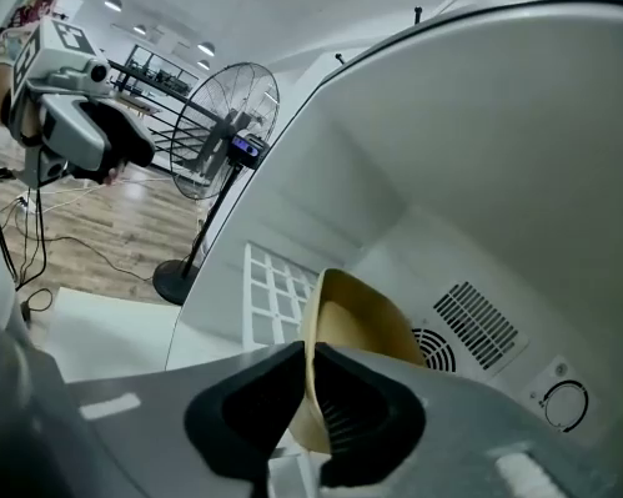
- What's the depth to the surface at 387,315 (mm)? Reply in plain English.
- Relative to the camera, the surface at 387,315 sits at a depth of 190 mm.
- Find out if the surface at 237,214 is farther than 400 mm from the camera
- Nope
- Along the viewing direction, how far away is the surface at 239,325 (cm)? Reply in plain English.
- From where the picture was taken, the surface at 239,325 is about 30.9 cm away.
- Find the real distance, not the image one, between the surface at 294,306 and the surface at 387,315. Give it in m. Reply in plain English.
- The estimated distance from the surface at 387,315 to the surface at 294,306 is 0.103 m.
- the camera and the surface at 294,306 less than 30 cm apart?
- Yep
